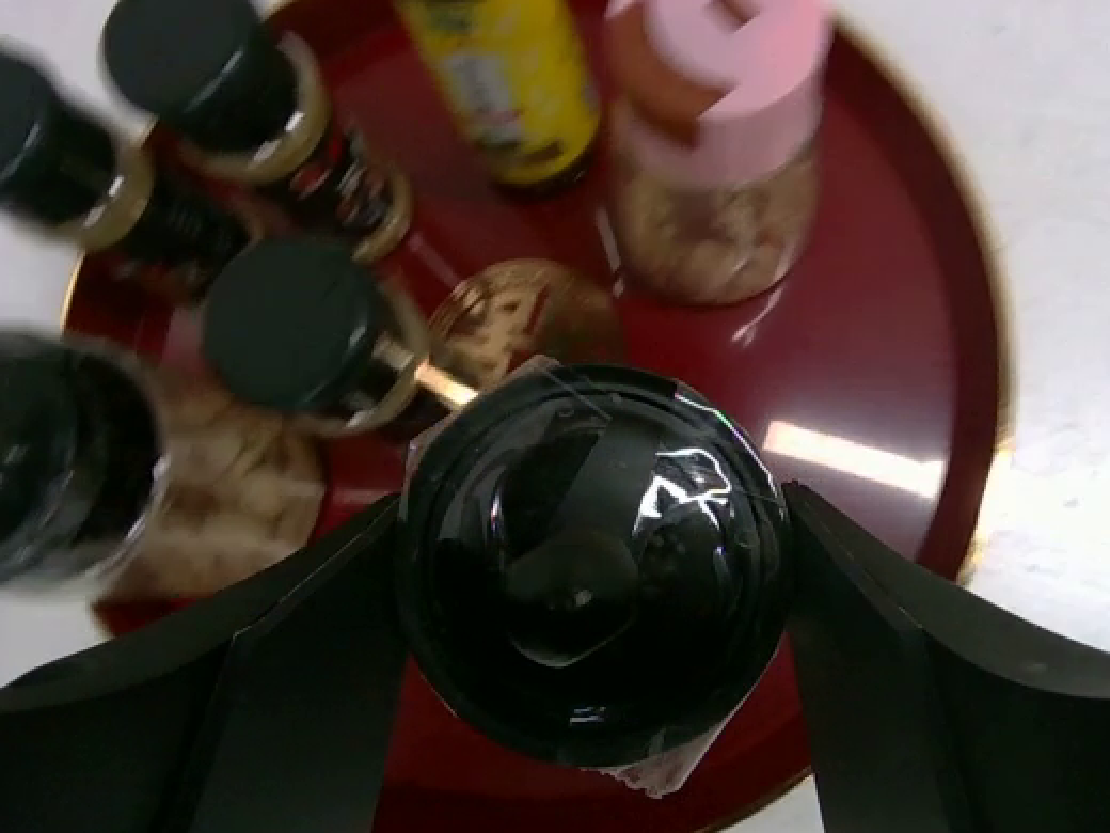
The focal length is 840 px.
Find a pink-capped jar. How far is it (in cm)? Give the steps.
Pixel: (716, 20)
Edge pixels: (613, 116), (818, 116)
Span in pixels = 818 - 613 = 205 px
Physical span: about 4.7 cm
Depth = focal length * physical span / span in pixels = 840 * 4.7 / 205 = 19.3 cm
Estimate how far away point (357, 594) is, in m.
0.113
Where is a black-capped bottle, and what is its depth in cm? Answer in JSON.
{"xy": [193, 56], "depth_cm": 19.2}
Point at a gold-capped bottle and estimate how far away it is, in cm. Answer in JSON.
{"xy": [483, 7], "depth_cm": 19.5}
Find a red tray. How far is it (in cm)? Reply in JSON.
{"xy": [863, 370], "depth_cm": 26.8}
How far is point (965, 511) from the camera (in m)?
0.243
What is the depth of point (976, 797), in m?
0.065
